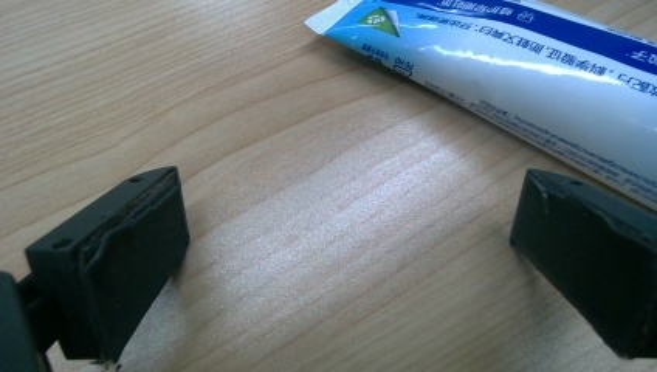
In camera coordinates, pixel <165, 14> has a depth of 130 millimeters.
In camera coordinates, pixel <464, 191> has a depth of 104 millimeters.
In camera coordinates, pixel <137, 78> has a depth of 118 millimeters.
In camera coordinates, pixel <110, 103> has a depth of 114 millimeters.
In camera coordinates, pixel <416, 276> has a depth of 94 millimeters.
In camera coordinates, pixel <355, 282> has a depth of 93 millimeters.
